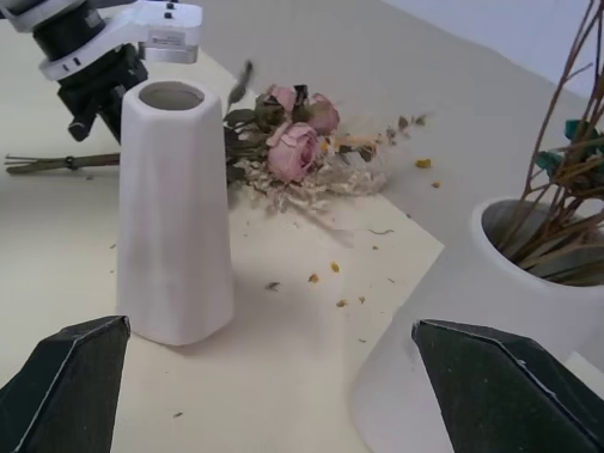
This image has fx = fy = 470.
open gripper how much for the small vase at (174, 253) in centimetres?
5.6 centimeters.
How long is it, the small vase at (174, 253) in centimetres?
14.8 centimeters.
Depth of the small vase at (174, 253) from the viewer in centimetres?
24.7 centimeters.
